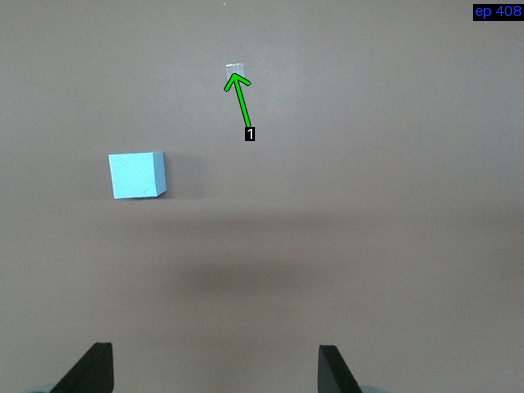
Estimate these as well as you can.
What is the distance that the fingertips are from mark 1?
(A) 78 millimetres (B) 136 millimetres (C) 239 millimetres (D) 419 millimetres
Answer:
(D)
